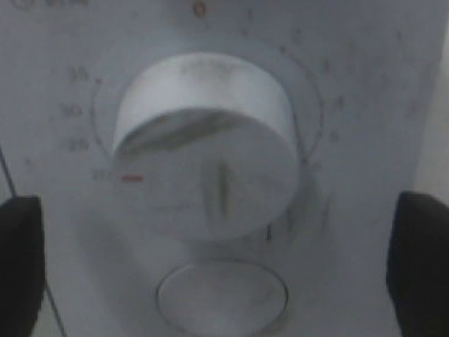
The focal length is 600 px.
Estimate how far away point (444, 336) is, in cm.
9.8
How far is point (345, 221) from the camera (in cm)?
14.7
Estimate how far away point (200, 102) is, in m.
0.108
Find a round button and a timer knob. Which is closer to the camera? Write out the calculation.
Round button: at (223, 297), depth ≈ 16.4 cm
Timer knob: at (202, 147), depth ≈ 11.1 cm
Compare the depths: 11.1 < 16.4
Closer to the camera: timer knob
